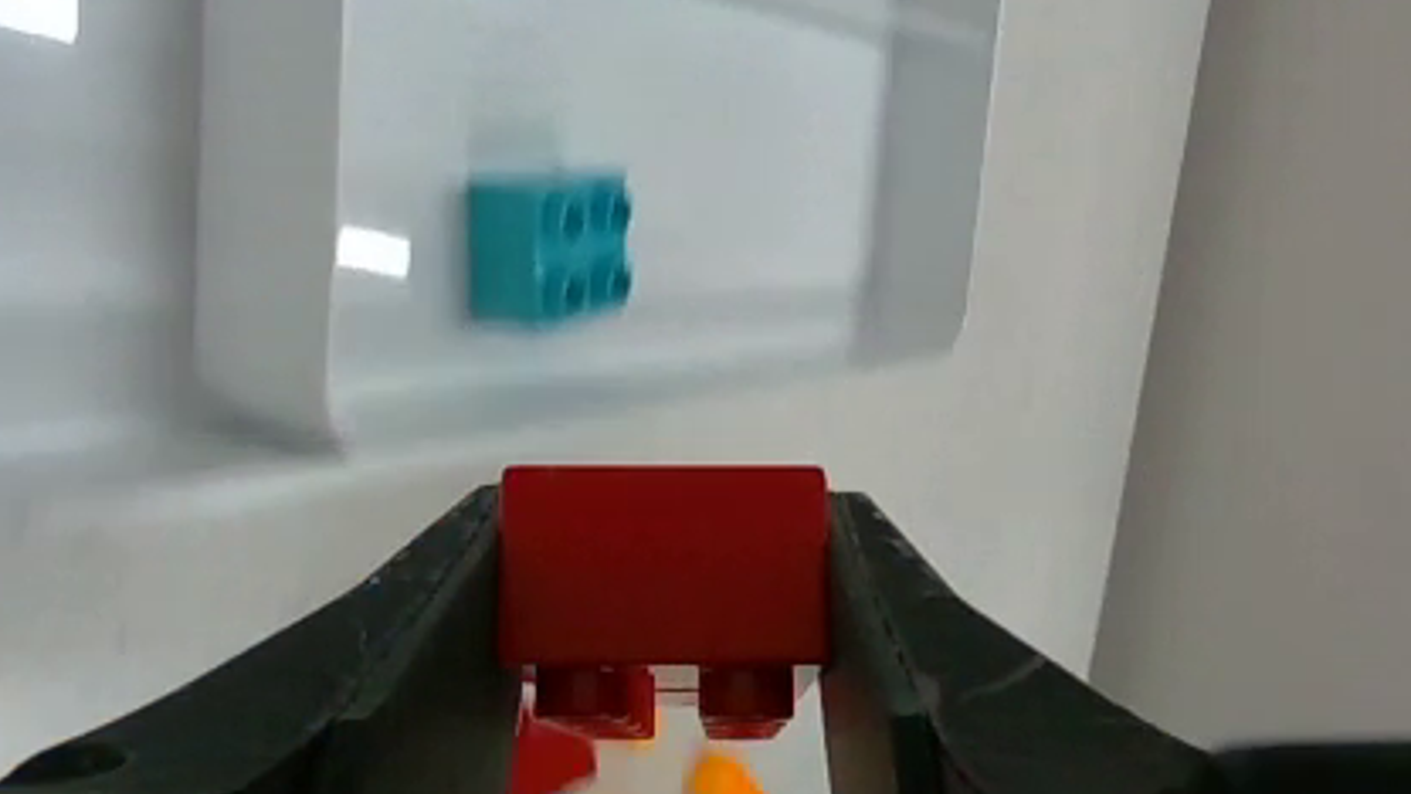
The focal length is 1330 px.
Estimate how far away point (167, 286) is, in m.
0.232
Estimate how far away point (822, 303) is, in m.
0.425
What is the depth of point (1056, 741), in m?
0.079
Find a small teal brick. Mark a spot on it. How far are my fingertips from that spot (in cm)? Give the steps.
Where the fingertips would meet: pixel (691, 520), depth ≈ 14.9 cm
Small teal brick: pixel (544, 235), depth ≈ 28.0 cm
Forward = object depth - fingertip depth = 28.0 - 14.9 = 13.1 cm
Right of the fingertips ≈ -3.6 cm
Down from the fingertips ≈ -4.6 cm
Straight-line distance = sqrt(forward^2 + right^2 + down^2) = sqrt(13.1^2 + (-3.6)^2 + (-4.6)^2) = 14.3 cm
